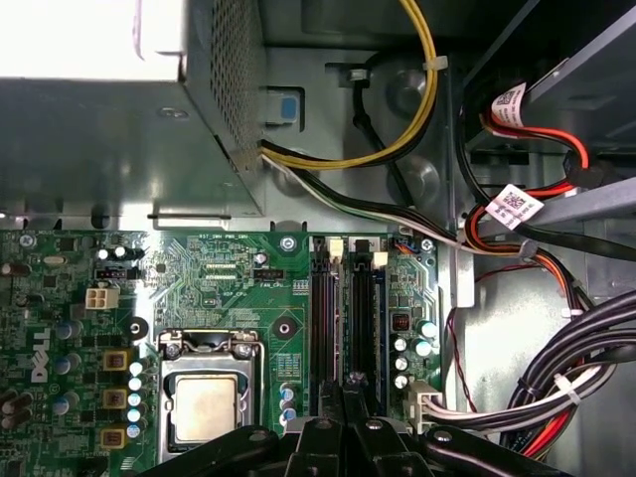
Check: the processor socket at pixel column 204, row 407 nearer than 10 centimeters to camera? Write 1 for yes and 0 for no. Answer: 0
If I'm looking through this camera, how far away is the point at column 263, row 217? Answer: Looks like 21.3 centimeters.
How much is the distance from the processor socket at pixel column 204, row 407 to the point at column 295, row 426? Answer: Just about 10.4 centimeters.
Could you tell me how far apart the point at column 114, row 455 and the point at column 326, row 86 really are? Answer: That's roughly 22.4 centimeters.
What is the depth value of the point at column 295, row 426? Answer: 10.4 centimeters.
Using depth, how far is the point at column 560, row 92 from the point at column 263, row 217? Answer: The distance is about 14.4 centimeters.
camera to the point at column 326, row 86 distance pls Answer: Depth: 22.5 centimeters.
